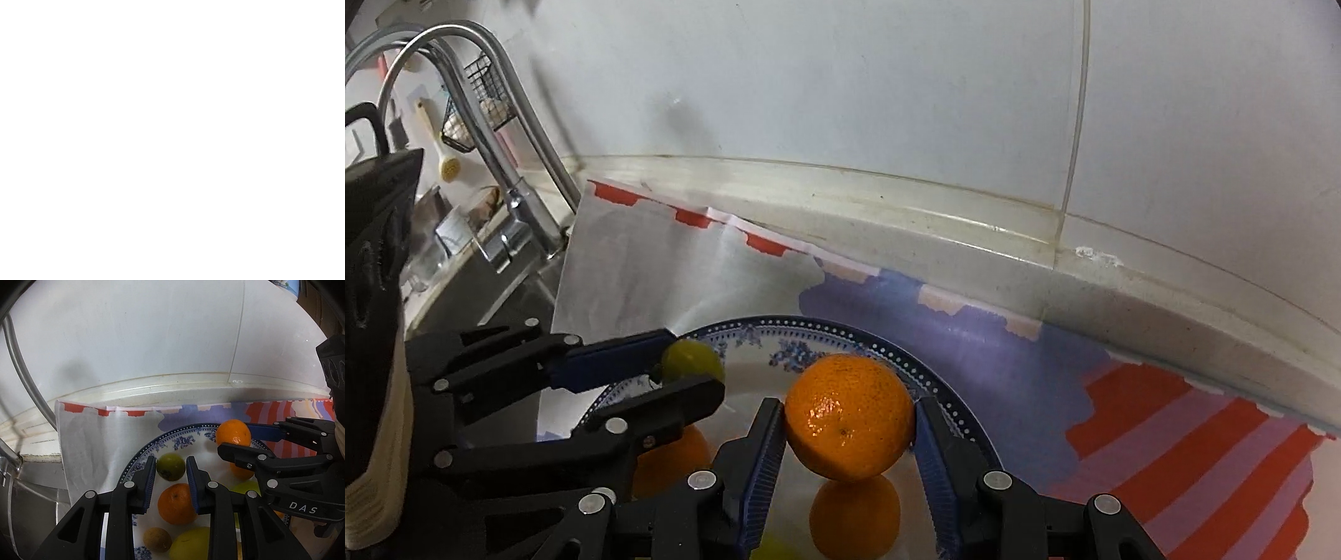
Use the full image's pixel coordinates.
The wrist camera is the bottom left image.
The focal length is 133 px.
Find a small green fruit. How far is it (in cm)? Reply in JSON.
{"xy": [171, 466], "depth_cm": 10.8}
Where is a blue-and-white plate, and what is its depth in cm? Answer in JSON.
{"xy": [172, 434], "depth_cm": 17.2}
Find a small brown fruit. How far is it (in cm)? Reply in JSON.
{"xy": [157, 539], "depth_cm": 8.4}
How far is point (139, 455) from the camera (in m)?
0.151
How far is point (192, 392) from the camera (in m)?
0.193
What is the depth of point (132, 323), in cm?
11.4
